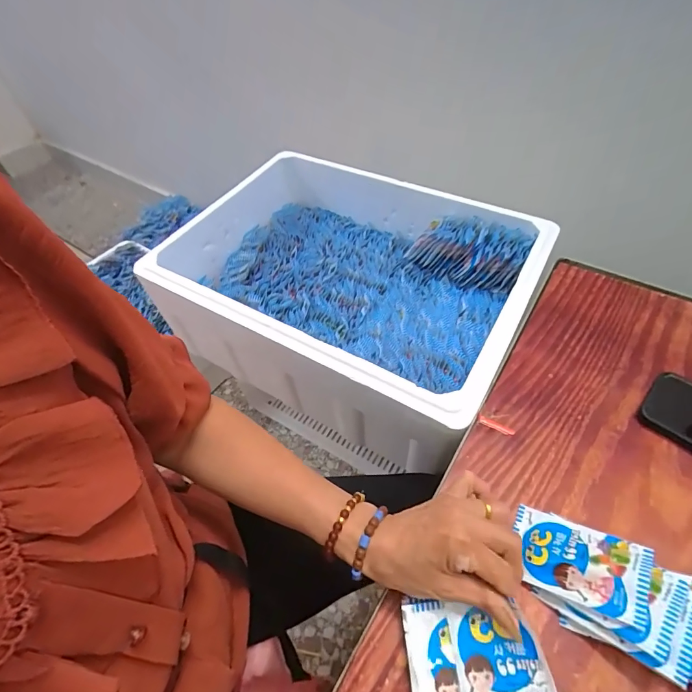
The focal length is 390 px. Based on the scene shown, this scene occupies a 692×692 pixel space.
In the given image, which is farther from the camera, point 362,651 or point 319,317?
point 319,317

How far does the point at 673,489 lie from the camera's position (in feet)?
1.271

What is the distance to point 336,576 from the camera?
0.480 m

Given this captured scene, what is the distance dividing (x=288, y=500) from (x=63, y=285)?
0.241m

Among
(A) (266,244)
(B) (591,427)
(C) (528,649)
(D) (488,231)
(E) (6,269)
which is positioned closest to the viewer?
(E) (6,269)

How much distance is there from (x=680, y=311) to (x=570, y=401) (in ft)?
0.750

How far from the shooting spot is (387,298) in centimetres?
72.4

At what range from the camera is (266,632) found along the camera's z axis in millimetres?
478

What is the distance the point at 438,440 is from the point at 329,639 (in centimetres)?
63.7

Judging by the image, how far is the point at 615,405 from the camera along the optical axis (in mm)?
446

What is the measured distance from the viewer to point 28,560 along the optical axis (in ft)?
0.616

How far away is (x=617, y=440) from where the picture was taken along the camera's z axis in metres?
0.422

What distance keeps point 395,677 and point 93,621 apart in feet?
0.752

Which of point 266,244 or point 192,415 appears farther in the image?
point 266,244

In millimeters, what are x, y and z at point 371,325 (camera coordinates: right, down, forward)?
(45, -36, 686)

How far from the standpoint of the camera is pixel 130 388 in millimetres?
261

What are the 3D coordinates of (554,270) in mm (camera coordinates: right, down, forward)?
(310, -113, 583)

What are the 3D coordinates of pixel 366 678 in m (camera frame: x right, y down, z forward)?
(0.017, 0.265, 0.313)

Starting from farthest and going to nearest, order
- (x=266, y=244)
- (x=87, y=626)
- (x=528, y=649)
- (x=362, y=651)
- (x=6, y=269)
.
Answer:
(x=266, y=244)
(x=362, y=651)
(x=528, y=649)
(x=87, y=626)
(x=6, y=269)

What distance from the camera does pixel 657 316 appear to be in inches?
20.52

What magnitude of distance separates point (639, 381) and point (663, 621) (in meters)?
0.262

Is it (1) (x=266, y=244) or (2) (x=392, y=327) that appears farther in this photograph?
(1) (x=266, y=244)

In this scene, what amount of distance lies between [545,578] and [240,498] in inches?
10.73
